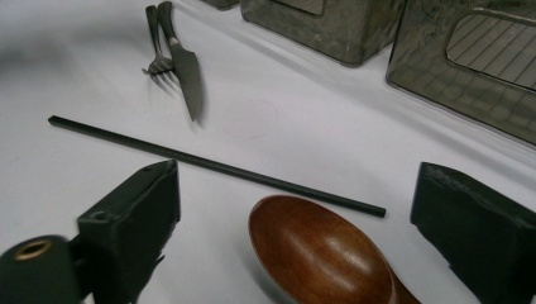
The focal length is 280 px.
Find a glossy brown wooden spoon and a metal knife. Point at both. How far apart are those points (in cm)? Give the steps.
Glossy brown wooden spoon: at (324, 262), depth ~ 11.0 cm
Metal knife: at (185, 58), depth ~ 24.2 cm
Offset in the image plane ~ 15.8 cm
Depth offset = 24.2 - 11.0 = 13.2 cm
Distance = sqrt(offset in the image plane**2 + depth offset**2) = sqrt(15.8**2 + 13.2**2) = 20.6 cm
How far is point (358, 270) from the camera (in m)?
0.108
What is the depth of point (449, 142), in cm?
16.0
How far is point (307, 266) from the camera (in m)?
0.110
